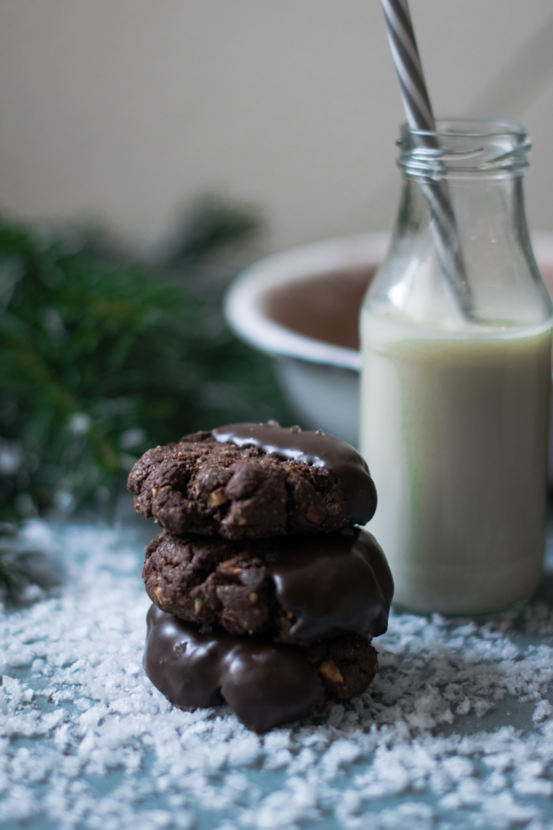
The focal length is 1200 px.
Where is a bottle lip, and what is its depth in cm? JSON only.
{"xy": [464, 148], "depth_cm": 37.3}
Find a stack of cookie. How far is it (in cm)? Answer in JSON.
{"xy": [261, 571], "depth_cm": 31.9}
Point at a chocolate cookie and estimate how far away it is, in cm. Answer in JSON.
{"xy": [274, 582], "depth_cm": 31.9}
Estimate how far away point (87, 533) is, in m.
0.456
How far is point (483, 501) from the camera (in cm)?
37.7
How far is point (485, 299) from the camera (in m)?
0.376
